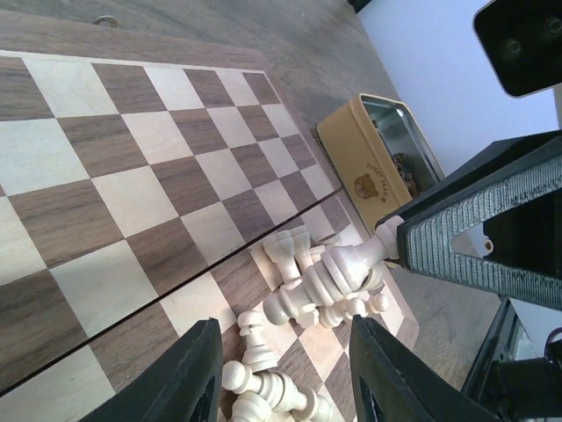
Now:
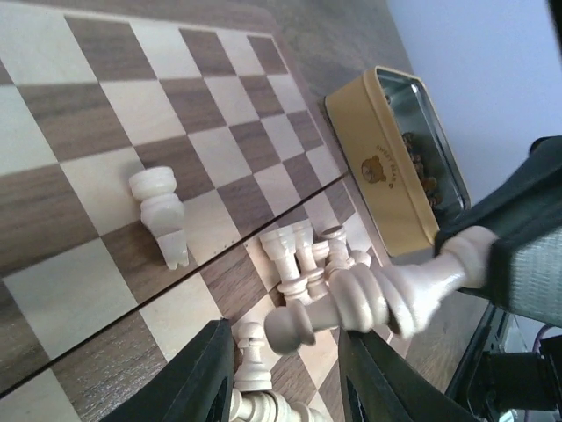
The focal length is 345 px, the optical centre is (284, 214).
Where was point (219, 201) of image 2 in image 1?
[225, 212]
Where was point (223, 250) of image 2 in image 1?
[229, 253]
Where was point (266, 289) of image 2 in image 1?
[270, 289]
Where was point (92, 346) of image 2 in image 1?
[121, 329]
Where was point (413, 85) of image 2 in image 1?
[398, 110]
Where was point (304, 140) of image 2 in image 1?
[298, 160]
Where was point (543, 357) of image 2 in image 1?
[551, 362]
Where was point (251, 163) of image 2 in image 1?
[251, 179]
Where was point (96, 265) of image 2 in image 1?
[122, 262]
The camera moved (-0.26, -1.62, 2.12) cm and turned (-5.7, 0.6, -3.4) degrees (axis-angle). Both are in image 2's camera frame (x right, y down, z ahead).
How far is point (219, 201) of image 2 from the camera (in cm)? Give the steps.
Match in image 1: (225, 212)
Lens distortion: small
Without the rotation = (225, 212) rotated by (5.7, -0.6, 3.4) degrees = (222, 174)
Parallax in y = 174 - 201 = -27 px
Pixels from centre = 174 - 214 = -40 px
Depth = (focal length * move down - pixels from centre * move ahead) / parallax = (345 * (-1.62) - (-40) * 2.12) / (-27) = (-558.9 - (-84.8)) / (-27) = -474.1 / (-27) = 17.6 cm
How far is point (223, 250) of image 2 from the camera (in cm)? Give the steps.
Match in image 1: (229, 253)
Lens distortion: small
Without the rotation = (229, 253) rotated by (5.7, -0.6, 3.4) degrees = (224, 215)
Parallax in y = 215 - 250 = -35 px
Pixels from centre = 215 - 214 = 1 px
Depth = (focal length * move down - pixels from centre * move ahead) / parallax = (345 * (-1.62) - 1 * 2.12) / (-35) = (-558.9 - 2.12) / (-35) = -561.02 / (-35) = 16.0 cm
